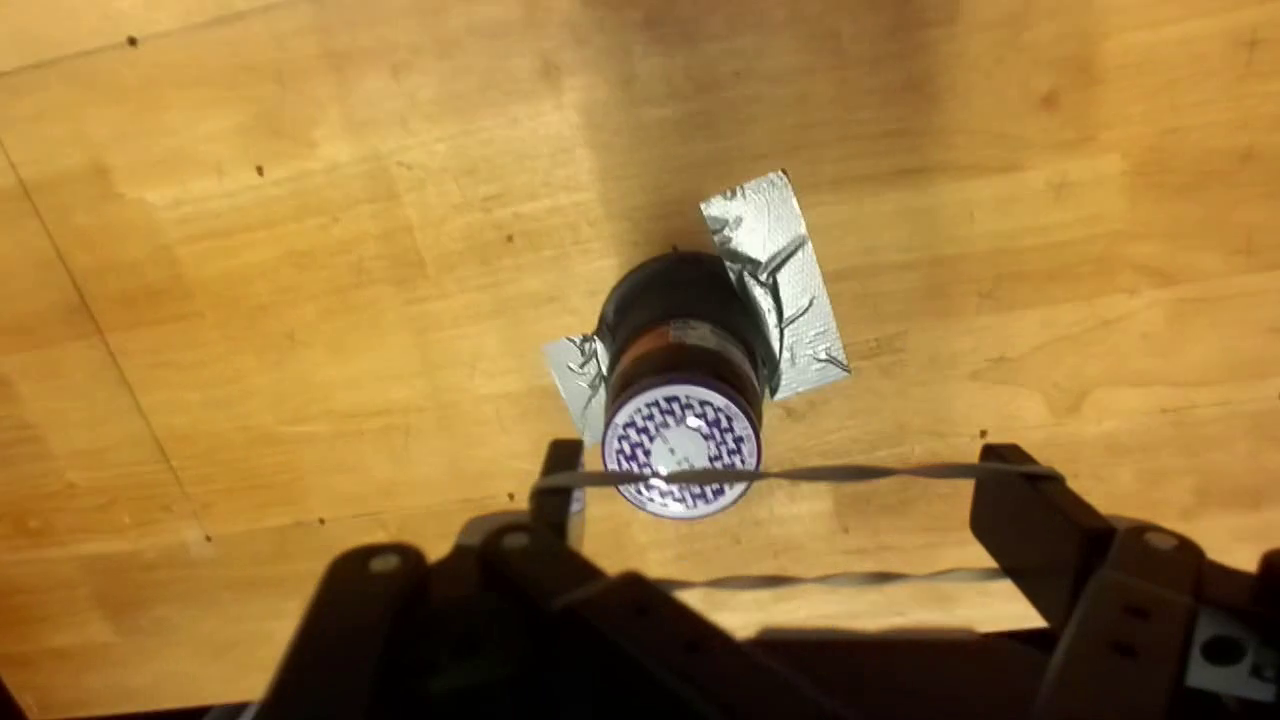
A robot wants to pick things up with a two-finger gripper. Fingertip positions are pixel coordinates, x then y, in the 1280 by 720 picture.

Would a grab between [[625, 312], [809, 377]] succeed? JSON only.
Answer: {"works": false, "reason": "slips"}

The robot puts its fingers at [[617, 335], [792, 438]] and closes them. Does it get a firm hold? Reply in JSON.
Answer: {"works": true}

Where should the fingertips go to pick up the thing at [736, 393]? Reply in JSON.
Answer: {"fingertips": [[588, 391], [785, 414]]}

